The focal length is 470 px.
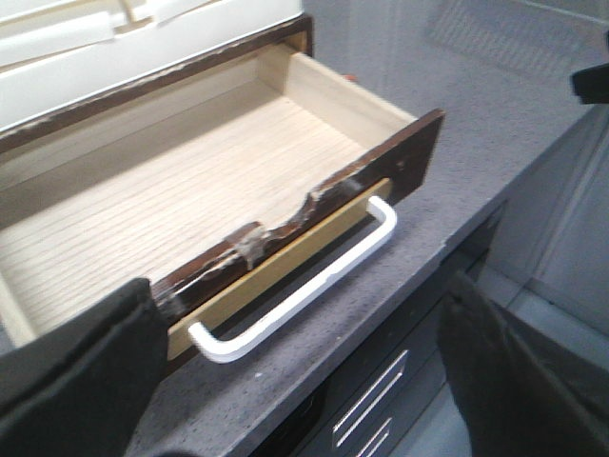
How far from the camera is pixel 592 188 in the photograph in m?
1.019

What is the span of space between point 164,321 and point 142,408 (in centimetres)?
1.8

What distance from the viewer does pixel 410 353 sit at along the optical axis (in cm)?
70.0

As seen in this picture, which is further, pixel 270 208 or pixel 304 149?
pixel 304 149

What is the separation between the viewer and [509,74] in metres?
0.742

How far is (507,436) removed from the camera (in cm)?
8.3

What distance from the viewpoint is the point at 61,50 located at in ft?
1.024

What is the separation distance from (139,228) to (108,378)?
30.0 centimetres

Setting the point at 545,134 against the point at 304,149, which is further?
the point at 545,134

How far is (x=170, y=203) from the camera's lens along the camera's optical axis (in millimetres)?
387

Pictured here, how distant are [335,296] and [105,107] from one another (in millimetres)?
266

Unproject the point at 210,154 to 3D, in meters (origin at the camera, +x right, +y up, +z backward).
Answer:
(-0.087, 0.048, -0.430)

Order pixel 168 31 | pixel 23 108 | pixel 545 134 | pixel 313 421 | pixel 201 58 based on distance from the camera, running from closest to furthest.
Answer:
pixel 23 108, pixel 168 31, pixel 201 58, pixel 313 421, pixel 545 134

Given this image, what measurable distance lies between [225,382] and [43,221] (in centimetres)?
19.9

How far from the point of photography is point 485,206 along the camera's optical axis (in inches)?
21.47

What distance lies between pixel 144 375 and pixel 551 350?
3.08 inches

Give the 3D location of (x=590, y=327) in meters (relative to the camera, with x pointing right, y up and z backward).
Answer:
(0.777, -0.326, -1.282)

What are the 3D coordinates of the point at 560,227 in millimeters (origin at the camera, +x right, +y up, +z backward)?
(619, -48, -1139)

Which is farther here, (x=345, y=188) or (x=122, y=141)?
(x=122, y=141)

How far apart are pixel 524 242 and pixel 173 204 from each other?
1.012 metres

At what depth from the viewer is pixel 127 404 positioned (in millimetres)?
92

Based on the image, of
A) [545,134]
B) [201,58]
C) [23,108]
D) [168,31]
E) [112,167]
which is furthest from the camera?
[545,134]

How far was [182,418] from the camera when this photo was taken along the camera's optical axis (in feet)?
1.256
